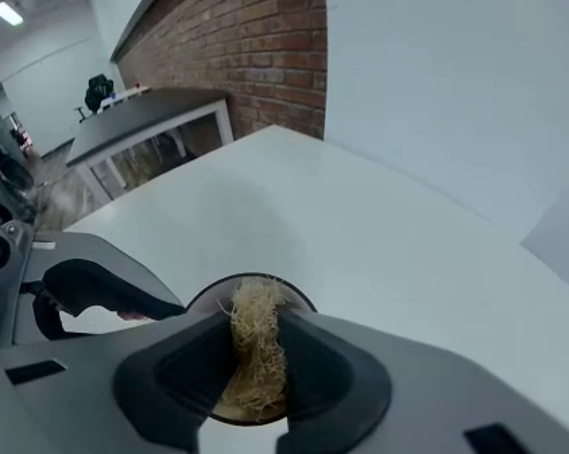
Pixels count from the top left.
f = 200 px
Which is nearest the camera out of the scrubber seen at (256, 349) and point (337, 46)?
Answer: The scrubber seen at (256, 349)
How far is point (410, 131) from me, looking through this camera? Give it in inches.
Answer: 10.8 in
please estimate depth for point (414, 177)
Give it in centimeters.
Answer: 31.1 cm
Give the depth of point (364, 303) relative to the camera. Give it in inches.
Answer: 7.8 in
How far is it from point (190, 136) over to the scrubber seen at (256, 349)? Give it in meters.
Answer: 1.732 m
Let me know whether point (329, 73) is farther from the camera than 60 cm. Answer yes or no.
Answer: No
